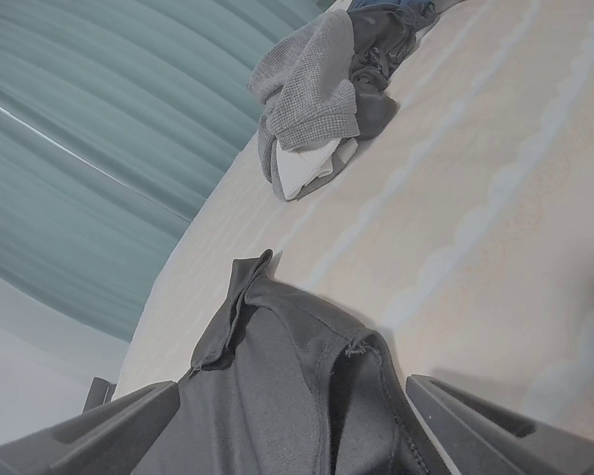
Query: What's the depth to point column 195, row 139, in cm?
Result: 133.7 cm
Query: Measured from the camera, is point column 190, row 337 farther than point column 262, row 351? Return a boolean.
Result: true
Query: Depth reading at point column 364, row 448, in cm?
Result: 9.1 cm
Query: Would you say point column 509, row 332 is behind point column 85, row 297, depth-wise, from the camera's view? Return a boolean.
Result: false
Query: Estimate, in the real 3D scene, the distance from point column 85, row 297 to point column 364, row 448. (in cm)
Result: 255.4 cm
